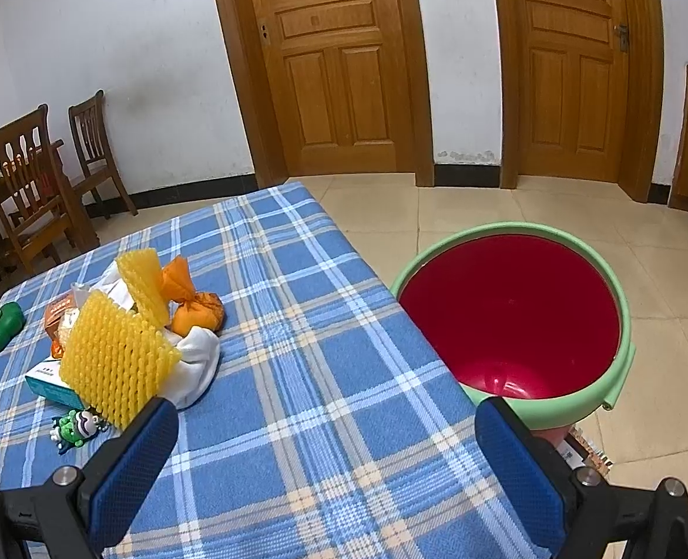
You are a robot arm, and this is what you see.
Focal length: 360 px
I'm trying to tell which is farther from the camera, point (207, 99) or point (542, 341). It's point (207, 99).
Between the orange pouch seen at (195, 309) and point (98, 225), how far is it? roughly 103.1 inches
dist point (373, 193) to point (207, 99)? I get 42.2 inches.
How far is the orange pouch seen at (195, 309) from where the picture was taken? Estimated at 10.4 inches.
How far away does point (342, 532) sit from the point where this was shot? Somewhere near 5.8 inches.
